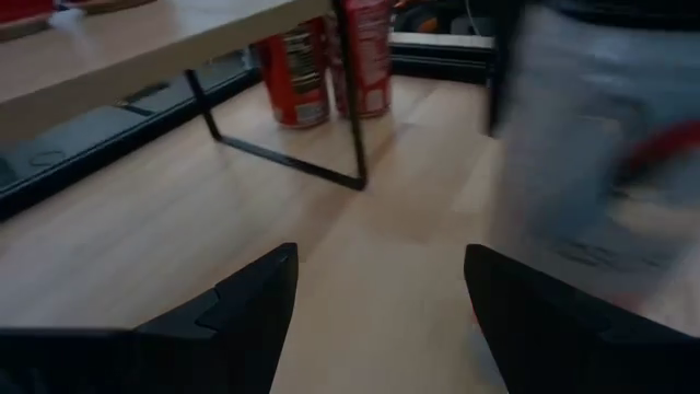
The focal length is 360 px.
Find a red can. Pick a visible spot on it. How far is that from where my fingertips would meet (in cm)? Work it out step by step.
Where the fingertips would meet: pixel (385, 262), depth ≈ 11.0 cm
Red can: pixel (292, 56), depth ≈ 32.9 cm
Forward = object depth - fingertip depth = 32.9 - 11.0 = 21.9 cm
Right of the fingertips ≈ -6.6 cm
Down from the fingertips ≈ -15.3 cm
Distance = sqrt(forward^2 + right^2 + down^2) = sqrt(21.9^2 + (-6.6)^2 + (-15.3)^2) = 27.5 cm
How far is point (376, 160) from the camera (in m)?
0.319
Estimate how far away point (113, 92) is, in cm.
12.5
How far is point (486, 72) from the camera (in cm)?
41.6
